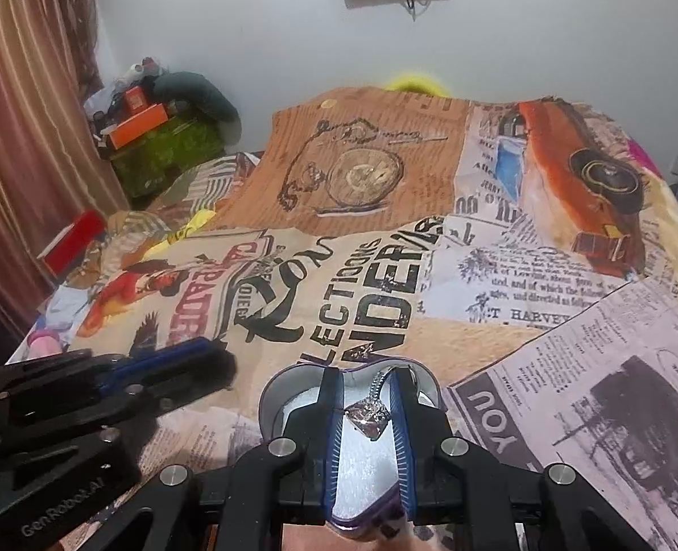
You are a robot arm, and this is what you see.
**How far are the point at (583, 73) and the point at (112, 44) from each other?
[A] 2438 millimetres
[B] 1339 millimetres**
[A] 2438 millimetres

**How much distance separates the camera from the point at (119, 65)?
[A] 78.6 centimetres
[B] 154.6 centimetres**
[B] 154.6 centimetres

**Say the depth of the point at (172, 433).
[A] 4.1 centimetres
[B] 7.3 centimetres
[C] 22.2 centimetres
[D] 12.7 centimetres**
[C] 22.2 centimetres

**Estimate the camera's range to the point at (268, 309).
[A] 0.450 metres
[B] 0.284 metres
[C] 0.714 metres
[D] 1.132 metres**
[B] 0.284 metres

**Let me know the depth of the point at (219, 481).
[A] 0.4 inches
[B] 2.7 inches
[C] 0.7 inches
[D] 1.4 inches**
[B] 2.7 inches

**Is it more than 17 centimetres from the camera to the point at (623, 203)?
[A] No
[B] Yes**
[B] Yes

